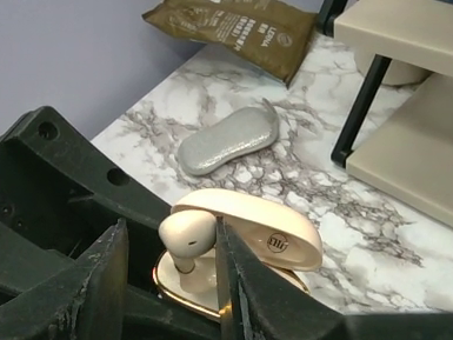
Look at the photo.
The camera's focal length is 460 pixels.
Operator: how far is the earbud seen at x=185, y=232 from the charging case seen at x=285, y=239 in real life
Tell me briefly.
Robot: approx 1.2 in
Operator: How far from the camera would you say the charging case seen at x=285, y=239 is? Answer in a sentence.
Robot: That's 5.7 in.
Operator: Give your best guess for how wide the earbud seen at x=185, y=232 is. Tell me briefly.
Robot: The earbud seen at x=185, y=232: about 0.7 in.
